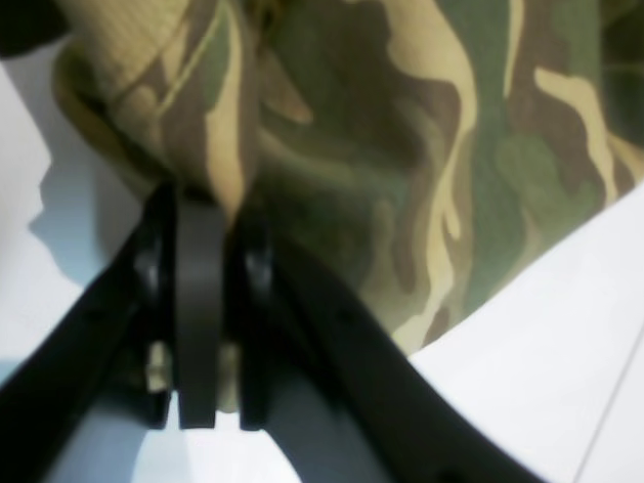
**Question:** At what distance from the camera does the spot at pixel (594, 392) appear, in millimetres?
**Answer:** Approximately 232 mm

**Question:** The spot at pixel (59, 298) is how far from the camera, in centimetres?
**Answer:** Approximately 17.5 cm

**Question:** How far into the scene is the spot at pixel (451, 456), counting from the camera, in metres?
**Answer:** Approximately 0.062 m

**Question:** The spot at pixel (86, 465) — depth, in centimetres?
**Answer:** Approximately 6.2 cm

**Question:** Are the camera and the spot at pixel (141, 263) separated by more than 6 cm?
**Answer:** Yes

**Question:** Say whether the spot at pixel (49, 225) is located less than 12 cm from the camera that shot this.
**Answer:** No

